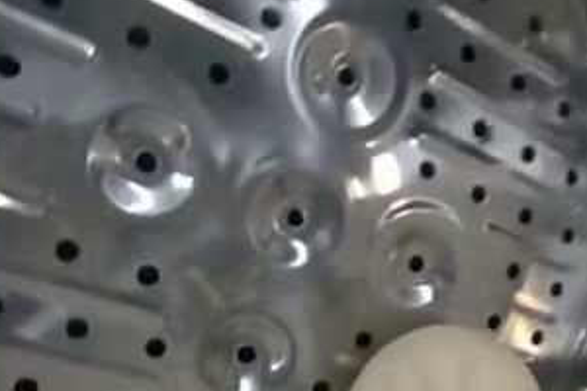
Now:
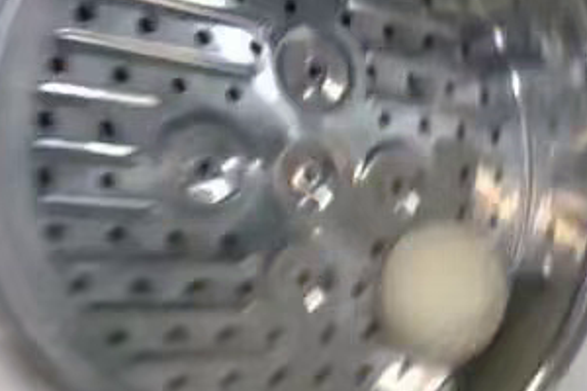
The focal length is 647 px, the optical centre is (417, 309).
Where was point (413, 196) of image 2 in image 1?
[436, 282]
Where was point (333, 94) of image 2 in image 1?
[365, 116]
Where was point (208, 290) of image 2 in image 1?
[95, 337]
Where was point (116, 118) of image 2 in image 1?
[23, 54]
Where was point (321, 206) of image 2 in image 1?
[303, 261]
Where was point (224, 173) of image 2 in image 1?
[170, 178]
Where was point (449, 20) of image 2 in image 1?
[555, 64]
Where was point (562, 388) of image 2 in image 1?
out of view
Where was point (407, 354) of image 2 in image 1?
out of view
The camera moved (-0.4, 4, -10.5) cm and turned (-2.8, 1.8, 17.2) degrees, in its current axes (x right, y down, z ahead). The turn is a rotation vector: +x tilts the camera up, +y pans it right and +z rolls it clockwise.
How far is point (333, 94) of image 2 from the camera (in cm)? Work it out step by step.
In image 1: (365, 116)
Lens distortion: small
With the camera's turn undone = (365, 116) rotated by (2.8, -1.8, -17.2) degrees = (283, 108)
Shift in x = 283 - 333 = -50 px
Pixels from centre = 283 - 417 = -134 px
Depth = (focal length × move right - pixels from centre × move ahead) / shift = (647 × (-0.4) - (-134) × (-10.5)) / (-50) = (-258.8 - 1407) / (-50) = -1665.8 / (-50) = 33.3 cm
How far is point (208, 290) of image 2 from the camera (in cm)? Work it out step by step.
In image 1: (95, 337)
Lens distortion: small
With the camera's turn undone = (95, 337) rotated by (2.8, -1.8, -17.2) degrees = (89, 404)
Shift in x = 89 - 208 = -119 px
Pixels from centre = 89 - 417 = -328 px
Depth = (focal length × move right - pixels from centre × move ahead) / shift = (647 × (-0.4) - (-328) × (-10.5)) / (-119) = (-258.8 - 3444) / (-119) = -3702.8 / (-119) = 31.1 cm
